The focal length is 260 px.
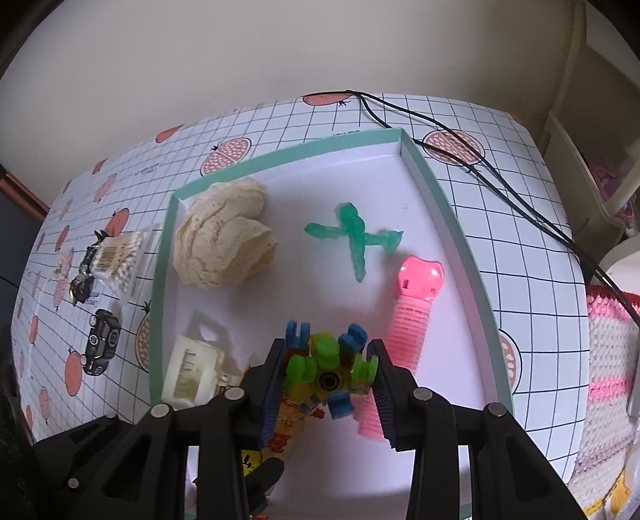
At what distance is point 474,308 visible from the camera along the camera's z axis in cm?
13.6

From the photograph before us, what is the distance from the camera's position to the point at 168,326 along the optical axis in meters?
0.18

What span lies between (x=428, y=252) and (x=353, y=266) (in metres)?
0.06

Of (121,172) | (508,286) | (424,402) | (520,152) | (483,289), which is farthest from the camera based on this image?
(121,172)

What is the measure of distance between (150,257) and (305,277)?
18.0cm

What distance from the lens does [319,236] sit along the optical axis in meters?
0.18

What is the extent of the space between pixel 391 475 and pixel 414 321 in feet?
0.33

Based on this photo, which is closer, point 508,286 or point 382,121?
point 508,286

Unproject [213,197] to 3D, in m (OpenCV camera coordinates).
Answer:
(-0.078, -0.047, 0.174)

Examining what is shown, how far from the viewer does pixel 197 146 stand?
1.006 ft

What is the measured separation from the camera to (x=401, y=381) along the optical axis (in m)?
0.08

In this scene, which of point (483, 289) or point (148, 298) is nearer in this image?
point (483, 289)

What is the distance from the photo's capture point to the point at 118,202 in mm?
307

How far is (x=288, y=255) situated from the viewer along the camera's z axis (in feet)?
0.63

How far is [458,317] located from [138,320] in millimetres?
275

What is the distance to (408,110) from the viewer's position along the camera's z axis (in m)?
0.24

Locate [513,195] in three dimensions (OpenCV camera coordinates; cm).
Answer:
(17.6, -6.3, 17.9)

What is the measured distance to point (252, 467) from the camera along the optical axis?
0.349ft

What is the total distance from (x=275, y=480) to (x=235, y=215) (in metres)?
0.17

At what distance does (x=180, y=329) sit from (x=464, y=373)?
215 mm

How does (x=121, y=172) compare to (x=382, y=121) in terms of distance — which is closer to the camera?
(x=382, y=121)

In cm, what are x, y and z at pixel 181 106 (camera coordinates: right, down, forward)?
(-25.2, -28.6, 35.6)

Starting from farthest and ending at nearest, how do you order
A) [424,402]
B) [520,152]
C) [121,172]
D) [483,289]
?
1. [121,172]
2. [520,152]
3. [483,289]
4. [424,402]
